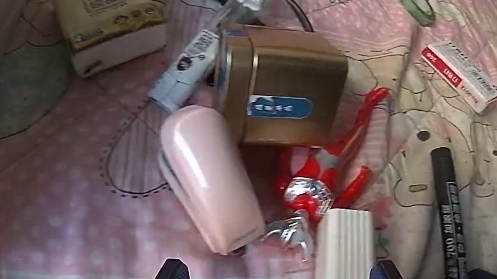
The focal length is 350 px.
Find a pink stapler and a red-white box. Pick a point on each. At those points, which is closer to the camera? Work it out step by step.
Pink stapler: pixel (201, 165), depth ≈ 12.9 cm
Red-white box: pixel (444, 57), depth ≈ 24.8 cm
Compare the depths: 12.9 < 24.8
Closer: pink stapler
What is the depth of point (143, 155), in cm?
15.7
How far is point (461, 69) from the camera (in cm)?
24.5
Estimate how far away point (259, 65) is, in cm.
13.5
